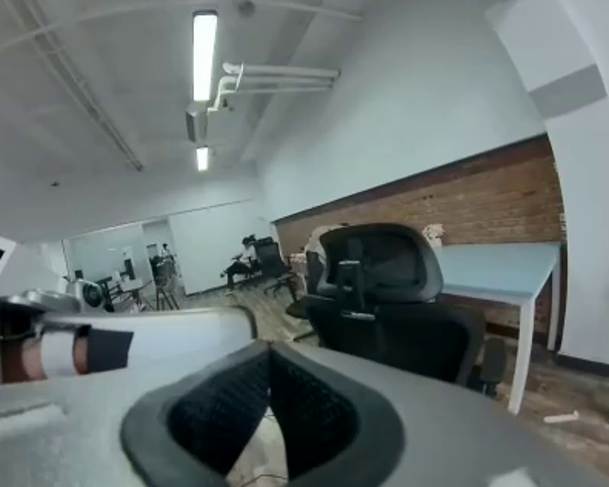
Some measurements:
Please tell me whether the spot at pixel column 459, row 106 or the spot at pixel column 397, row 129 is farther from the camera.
The spot at pixel column 397, row 129

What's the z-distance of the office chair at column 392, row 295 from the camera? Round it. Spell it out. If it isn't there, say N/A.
Fifty-three centimetres

